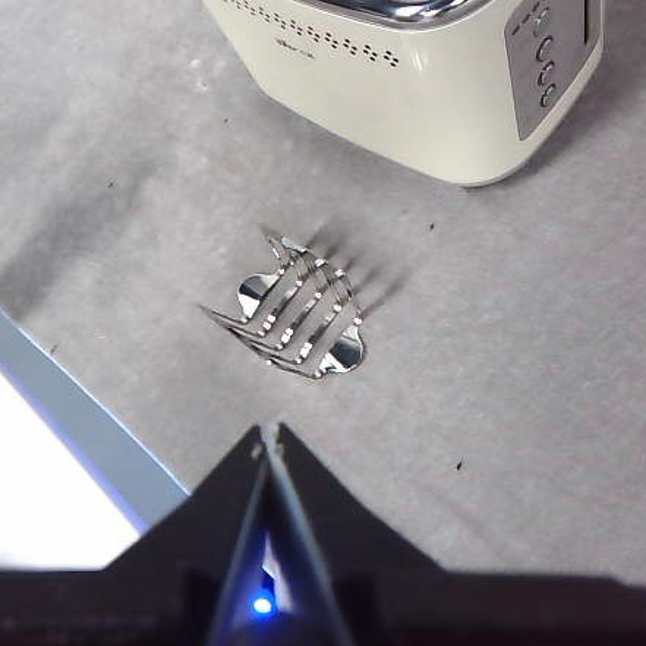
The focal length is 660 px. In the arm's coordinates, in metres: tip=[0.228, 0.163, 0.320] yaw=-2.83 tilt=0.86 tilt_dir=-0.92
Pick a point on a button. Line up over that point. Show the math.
Button: pixel (545, 75)
Spot straight below the gripper: (452, 572)
Gap right in the picture ≈ 0.087 m
Gap up in the picture ≈ 0.254 m
Picture right, in the arm's axes = (cos(yaw), sin(yaw)) = (cos(-2.83), sin(-2.83)) = (-0.952, -0.307)
Picture up, in the arm's axes = (-sin(yaw), cos(yaw)) = (0.307, -0.952)
Move = gap right × picture right + gap up × picture up = 0.087 × (-0.952, -0.307) + 0.254 × (0.307, -0.952) = (-0.005, -0.269) m
Goal = tip + move = (0.228, 0.163) + (-0.005, -0.269) = (0.223, -0.106) m
Distance to move = √((-0.005)² + (-0.269)²) = 0.269 m
Lined up before moving (within 0.02 m)? 0.269 ≥ 0.02, so no
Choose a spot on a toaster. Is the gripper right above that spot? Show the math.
Toaster: pixel (444, 68)
Spot straight below the gripper: (452, 572)
Gap right in the picture ≈ 0.035 m
Gap up in the picture ≈ 0.227 m
Picture right, in the arm's axes = (cos(yaw), sin(yaw)) = (cos(-2.83), sin(-2.83)) = (-0.952, -0.307)
Picture up, in the arm's axes = (-sin(yaw), cos(yaw)) = (0.307, -0.952)
Move = gap right × picture right + gap up × picture up = 0.035 × (-0.952, -0.307) + 0.227 × (0.307, -0.952) = (0.036, -0.227) m
Goal = tip + move = (0.228, 0.163) + (0.036, -0.227) = (0.264, -0.064) m
Distance to move = √(0.036² + (-0.227)²) = 0.230 m
Lined up (within 0.02 m)? 0.230 ≥ 0.02, so no
